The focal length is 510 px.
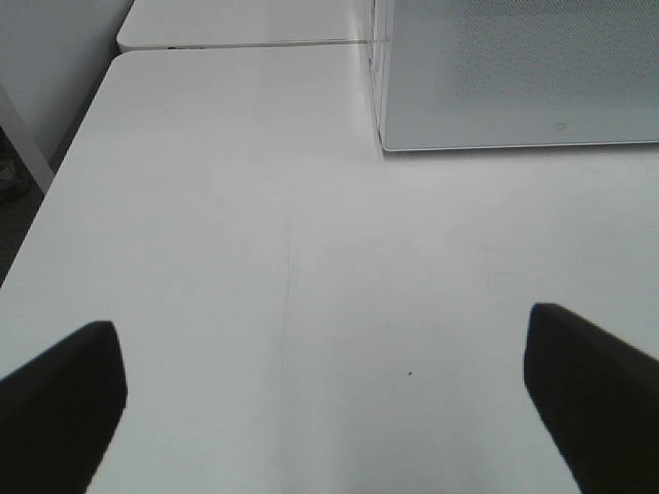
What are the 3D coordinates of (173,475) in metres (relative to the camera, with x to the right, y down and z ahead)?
(-0.098, 0.160, 0.326)

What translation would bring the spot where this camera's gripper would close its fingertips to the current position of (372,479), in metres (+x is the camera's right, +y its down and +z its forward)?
(0.028, 0.128, 0.200)

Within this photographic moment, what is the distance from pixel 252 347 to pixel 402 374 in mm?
113

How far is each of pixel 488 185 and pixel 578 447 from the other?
407mm

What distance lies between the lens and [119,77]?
642mm

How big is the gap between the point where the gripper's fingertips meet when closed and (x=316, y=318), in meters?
0.281

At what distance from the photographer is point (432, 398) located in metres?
0.353

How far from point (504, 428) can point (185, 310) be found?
0.818 ft

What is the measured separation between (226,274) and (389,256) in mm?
141

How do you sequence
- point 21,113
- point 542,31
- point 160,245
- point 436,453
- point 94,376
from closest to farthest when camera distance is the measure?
point 94,376 < point 436,453 < point 542,31 < point 160,245 < point 21,113

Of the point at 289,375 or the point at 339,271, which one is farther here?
the point at 339,271

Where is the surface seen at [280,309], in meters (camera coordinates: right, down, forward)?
(-0.037, 0.068, 0.406)

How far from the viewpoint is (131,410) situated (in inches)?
14.04

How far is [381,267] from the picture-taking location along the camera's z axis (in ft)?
1.409

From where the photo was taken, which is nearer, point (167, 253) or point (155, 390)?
point (155, 390)

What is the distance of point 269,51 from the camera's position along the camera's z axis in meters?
0.669

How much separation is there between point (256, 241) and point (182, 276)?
2.75 inches

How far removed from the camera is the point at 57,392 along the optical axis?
0.094 m

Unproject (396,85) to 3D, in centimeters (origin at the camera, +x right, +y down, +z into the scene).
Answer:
(6.1, -12.1, 44.3)

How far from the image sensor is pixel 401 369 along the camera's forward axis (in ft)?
1.205

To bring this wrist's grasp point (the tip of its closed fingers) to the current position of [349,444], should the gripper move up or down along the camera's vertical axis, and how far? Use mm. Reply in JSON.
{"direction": "down", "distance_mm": 112}

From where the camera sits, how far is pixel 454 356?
37.3cm

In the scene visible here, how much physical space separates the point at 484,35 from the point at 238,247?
10.64 inches

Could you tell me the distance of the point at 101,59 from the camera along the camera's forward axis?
69.3 cm

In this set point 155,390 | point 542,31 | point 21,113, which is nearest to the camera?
point 155,390

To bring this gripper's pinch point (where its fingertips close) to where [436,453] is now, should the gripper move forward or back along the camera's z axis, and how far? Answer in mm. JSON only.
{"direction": "forward", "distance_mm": 208}
